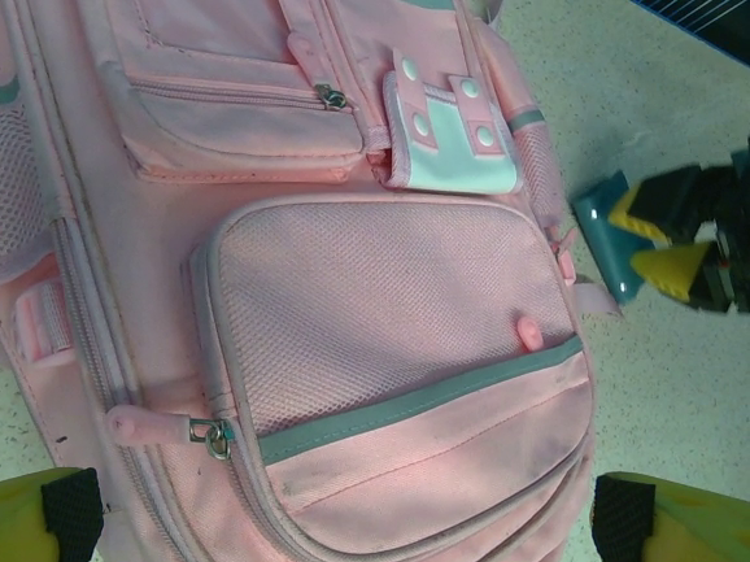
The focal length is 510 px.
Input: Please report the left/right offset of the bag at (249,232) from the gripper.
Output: 1.4 inches left
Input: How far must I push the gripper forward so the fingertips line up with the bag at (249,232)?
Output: 4.5 inches
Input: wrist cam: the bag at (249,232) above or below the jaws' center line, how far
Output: 0.5 inches up
